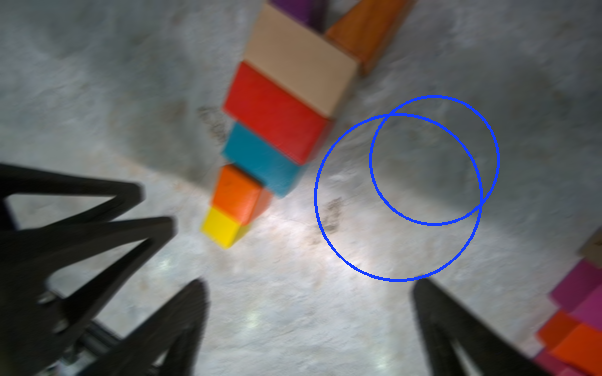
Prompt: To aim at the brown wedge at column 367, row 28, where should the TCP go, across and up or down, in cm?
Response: 2.9 to the right, 10.6 up

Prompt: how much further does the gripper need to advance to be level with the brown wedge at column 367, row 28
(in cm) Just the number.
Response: 6.4

